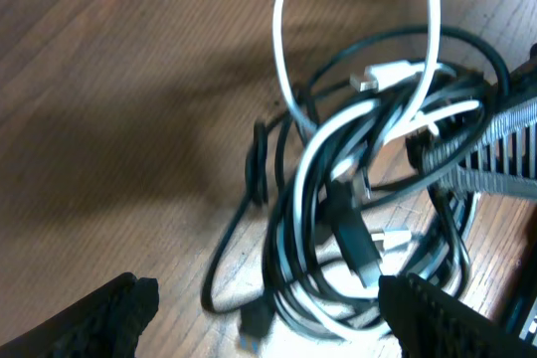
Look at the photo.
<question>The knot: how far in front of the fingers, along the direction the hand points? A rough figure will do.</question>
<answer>15 centimetres</answer>
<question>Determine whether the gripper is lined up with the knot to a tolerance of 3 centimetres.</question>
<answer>Yes</answer>
